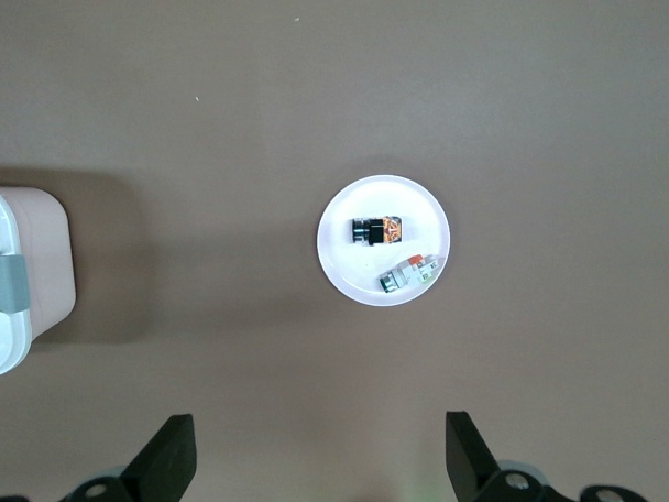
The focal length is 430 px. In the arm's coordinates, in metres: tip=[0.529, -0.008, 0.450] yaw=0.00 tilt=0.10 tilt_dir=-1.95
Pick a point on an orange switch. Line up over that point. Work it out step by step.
Orange switch: pixel (376, 229)
Where the gripper would land: (349, 241)
Error right in the image ≈ 0.038 m
Error up in the image ≈ 0.020 m
Image right, in the arm's axes = (cos(yaw), sin(yaw)) = (cos(0.00), sin(0.00)) = (1.000, 0.000)
Image up, in the arm's axes = (-sin(yaw), cos(yaw)) = (0.000, 1.000)
Move = error right × image right + error up × image up = 0.038 × (1.000, 0.000) + 0.020 × (0.000, 1.000) = (0.038, 0.020) m
New position = tip + move = (0.529, -0.008) + (0.038, 0.020) = (0.567, 0.012) m
Distance to move = √(0.038² + 0.020²) = 0.043 m
Lined up already (within 0.02 m)? 0.043 ≥ 0.02, so no
